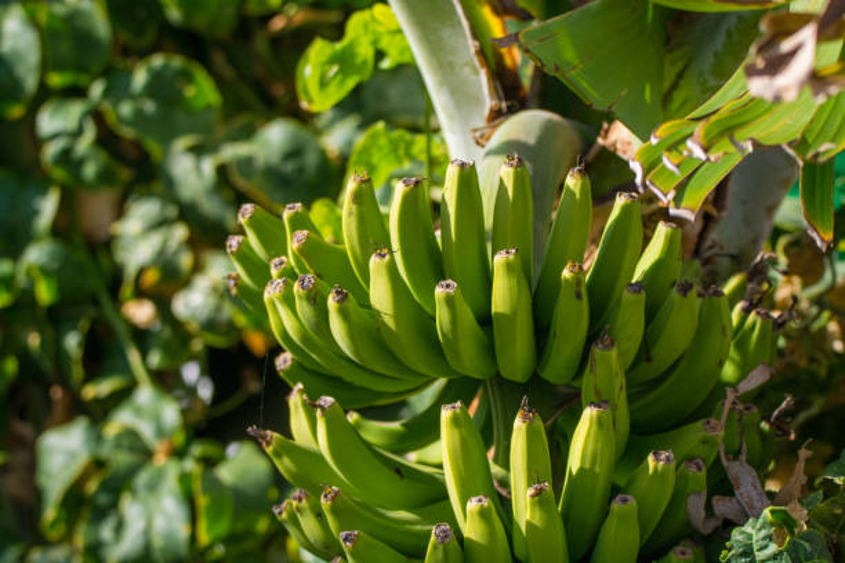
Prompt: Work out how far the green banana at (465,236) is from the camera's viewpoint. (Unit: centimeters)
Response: 101.1

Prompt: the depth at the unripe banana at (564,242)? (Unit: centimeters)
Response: 102.7

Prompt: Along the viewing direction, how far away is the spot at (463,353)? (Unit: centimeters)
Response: 101.1

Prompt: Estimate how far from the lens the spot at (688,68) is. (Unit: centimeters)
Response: 108.7

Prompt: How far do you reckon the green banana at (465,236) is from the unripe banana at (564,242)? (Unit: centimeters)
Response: 7.8

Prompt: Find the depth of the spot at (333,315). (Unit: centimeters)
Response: 100.8

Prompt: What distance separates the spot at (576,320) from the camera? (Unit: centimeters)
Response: 99.0

